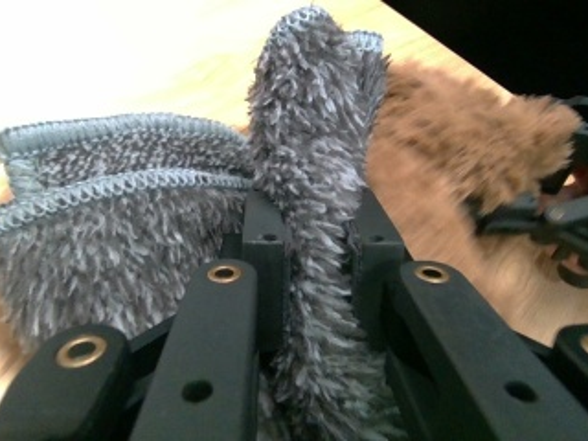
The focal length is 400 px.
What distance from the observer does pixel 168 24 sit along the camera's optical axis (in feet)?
1.127

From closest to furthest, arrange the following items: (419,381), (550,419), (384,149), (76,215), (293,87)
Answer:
(550,419) < (419,381) < (293,87) < (76,215) < (384,149)

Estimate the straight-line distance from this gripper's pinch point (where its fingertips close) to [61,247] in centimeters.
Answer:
7.3

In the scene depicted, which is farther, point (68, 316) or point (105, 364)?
point (68, 316)

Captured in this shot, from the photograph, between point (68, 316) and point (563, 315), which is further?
point (563, 315)

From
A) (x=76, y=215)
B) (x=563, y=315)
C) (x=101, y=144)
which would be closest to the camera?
(x=76, y=215)

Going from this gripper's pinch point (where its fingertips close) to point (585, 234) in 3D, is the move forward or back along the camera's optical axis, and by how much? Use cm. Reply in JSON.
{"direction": "forward", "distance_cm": 8.2}

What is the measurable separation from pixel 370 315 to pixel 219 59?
30.2 centimetres

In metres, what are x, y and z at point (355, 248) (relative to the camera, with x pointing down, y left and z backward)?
(0.006, -0.014, -0.089)

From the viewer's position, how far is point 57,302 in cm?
11.4

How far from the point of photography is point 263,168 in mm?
102

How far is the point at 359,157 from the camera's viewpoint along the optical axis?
10.5 cm

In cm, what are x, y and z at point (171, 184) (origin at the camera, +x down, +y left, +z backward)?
(-1.2, 4.0, -13.0)

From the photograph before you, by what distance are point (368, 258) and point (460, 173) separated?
0.418 ft

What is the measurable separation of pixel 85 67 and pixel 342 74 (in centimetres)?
26.5

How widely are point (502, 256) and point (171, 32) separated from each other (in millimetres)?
320

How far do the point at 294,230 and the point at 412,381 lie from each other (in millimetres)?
40

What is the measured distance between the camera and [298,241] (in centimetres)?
9.3

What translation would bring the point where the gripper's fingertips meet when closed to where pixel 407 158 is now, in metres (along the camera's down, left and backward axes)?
(-0.025, -0.052, -0.082)

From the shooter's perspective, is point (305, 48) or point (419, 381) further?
point (305, 48)

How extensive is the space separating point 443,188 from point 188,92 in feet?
0.679

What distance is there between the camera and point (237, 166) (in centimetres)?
14.9

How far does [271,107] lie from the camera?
0.331ft

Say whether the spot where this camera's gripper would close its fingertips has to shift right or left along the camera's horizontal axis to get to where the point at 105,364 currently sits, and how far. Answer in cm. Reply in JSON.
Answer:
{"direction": "left", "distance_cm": 2.9}

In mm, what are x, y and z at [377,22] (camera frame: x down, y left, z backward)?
(-213, -90, -431)

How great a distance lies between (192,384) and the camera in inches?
2.05

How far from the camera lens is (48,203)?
12.0cm
